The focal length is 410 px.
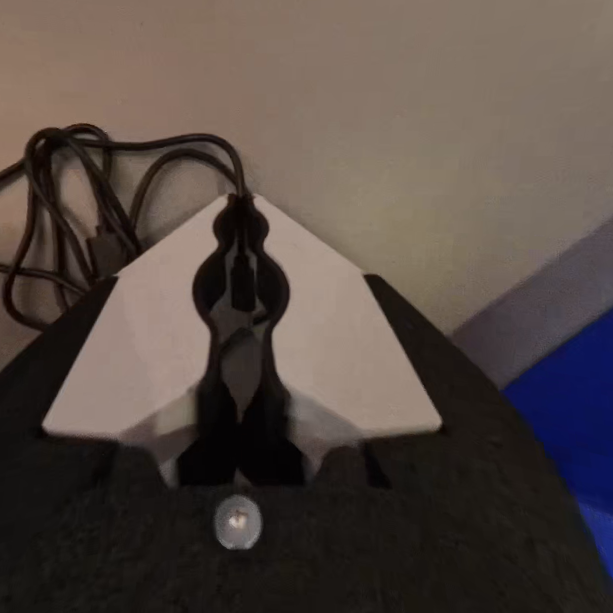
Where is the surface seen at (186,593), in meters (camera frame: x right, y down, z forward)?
(-0.014, 0.030, 0.048)

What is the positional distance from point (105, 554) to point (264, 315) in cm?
12.1

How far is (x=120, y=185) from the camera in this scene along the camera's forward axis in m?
0.15

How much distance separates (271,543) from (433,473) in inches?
1.02

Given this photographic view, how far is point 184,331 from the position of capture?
0.262 feet

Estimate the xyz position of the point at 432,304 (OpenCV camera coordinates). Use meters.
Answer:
(0.050, -0.003, 0.182)

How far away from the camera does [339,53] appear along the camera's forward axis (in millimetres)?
158

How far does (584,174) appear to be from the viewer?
0.612 ft

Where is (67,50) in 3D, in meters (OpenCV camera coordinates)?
(-0.095, -0.101, 0.135)

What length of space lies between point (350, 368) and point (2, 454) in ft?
0.19

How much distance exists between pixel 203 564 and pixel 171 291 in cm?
5.3

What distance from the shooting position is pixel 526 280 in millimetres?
188

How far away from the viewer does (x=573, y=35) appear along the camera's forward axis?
0.18 meters

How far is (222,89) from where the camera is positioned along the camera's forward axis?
15.0cm

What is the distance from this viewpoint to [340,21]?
0.16 metres

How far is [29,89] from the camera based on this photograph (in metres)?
0.13

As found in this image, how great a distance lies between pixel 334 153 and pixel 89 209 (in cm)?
10.2
